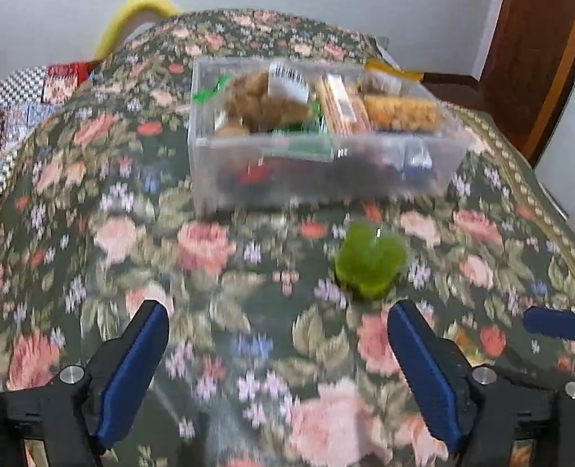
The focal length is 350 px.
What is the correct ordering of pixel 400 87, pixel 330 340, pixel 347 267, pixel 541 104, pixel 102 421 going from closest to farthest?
pixel 102 421 → pixel 330 340 → pixel 347 267 → pixel 400 87 → pixel 541 104

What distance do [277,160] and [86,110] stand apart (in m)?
0.301

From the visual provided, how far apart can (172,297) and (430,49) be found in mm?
2254

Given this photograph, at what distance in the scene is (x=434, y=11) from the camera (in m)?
1.636

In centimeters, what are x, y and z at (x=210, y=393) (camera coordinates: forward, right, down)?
(18.7, -4.5, 9.5)

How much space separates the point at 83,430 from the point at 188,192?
0.861ft

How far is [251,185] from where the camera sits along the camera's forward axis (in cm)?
27.5

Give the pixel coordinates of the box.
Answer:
(324, 164)

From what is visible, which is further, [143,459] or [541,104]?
[541,104]

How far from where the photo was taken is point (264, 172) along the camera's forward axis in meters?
0.266

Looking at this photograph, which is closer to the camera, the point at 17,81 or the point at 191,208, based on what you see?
the point at 191,208

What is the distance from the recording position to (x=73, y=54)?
4.051 feet

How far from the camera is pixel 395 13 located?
63.13 inches

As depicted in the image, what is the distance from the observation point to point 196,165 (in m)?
0.242

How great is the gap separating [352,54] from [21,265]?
2.373ft

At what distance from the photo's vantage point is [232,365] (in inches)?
7.90

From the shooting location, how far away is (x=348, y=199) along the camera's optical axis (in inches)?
12.35

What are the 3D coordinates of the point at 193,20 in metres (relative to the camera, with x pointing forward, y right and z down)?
(0.663, -0.214, -0.485)
